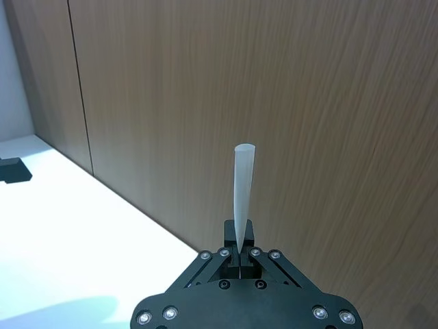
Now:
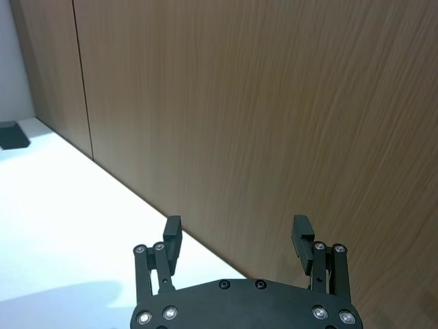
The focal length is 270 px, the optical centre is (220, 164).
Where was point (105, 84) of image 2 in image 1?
[104, 103]
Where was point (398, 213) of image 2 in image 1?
[387, 223]
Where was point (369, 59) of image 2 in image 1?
[353, 82]
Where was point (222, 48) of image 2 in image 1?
[216, 70]
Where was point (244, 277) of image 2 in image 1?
hidden
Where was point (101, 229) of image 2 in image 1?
[104, 245]
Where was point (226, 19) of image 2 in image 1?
[219, 44]
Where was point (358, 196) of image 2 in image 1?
[350, 207]
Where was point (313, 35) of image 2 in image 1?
[301, 60]
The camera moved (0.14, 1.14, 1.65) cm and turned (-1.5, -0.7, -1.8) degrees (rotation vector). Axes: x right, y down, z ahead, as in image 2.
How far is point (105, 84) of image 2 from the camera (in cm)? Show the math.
In image 1: (104, 103)
Lens distortion: small
With the camera's turn undone = (104, 103) rotated by (1.5, 0.7, 1.8) degrees = (109, 92)
Parallax in y = 92 - 84 = 8 px, too small to triangulate
Depth ≈ 51.7 cm
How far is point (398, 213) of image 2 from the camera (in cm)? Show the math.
In image 1: (387, 223)
Lens distortion: small
With the camera's turn undone = (387, 223) rotated by (1.5, 0.7, 1.8) degrees = (389, 221)
Parallax in x = 389 - 398 = -9 px, too small to triangulate
Depth ≈ 25.6 cm
